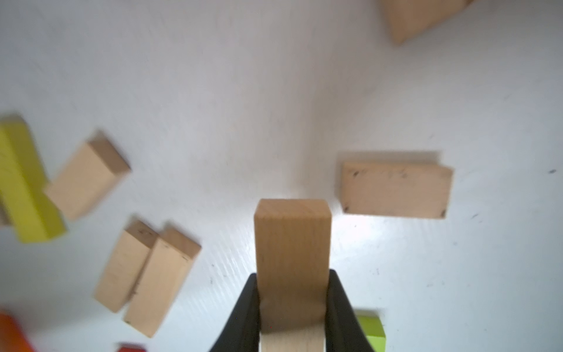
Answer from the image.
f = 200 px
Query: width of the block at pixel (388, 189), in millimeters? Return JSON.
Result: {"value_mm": 30}
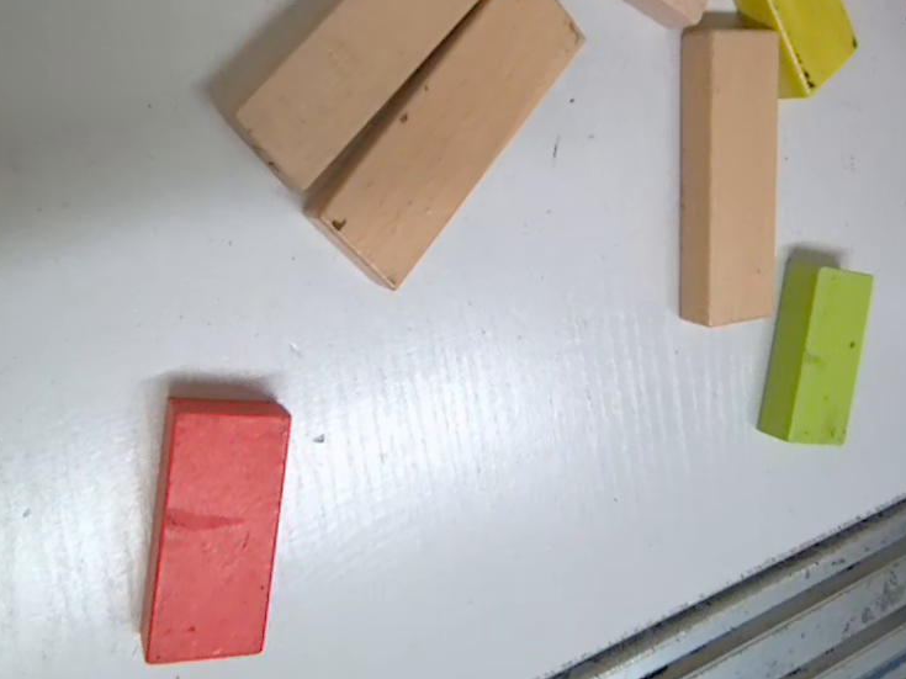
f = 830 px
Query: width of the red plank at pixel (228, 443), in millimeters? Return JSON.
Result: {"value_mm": 28}
